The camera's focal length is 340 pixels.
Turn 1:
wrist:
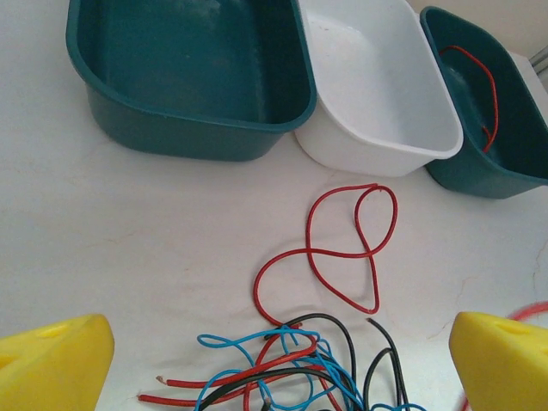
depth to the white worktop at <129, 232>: 8.7 inches
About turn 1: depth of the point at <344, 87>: 14.9 inches
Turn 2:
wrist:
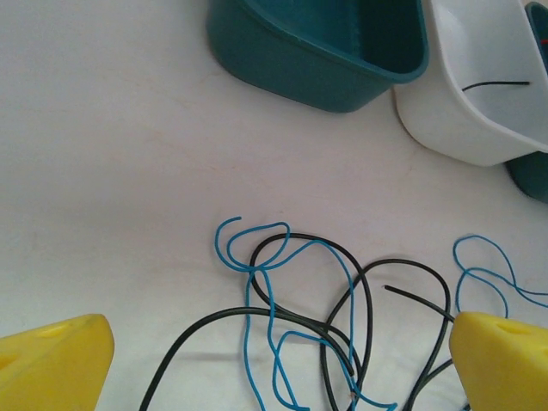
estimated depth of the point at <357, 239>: 9.7 inches
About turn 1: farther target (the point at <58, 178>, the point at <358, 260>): the point at <358, 260>
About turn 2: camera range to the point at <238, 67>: 9.1 inches
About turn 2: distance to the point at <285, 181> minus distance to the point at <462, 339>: 5.7 inches
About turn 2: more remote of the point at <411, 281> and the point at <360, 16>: the point at <360, 16>
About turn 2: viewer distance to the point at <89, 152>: 7.2 inches
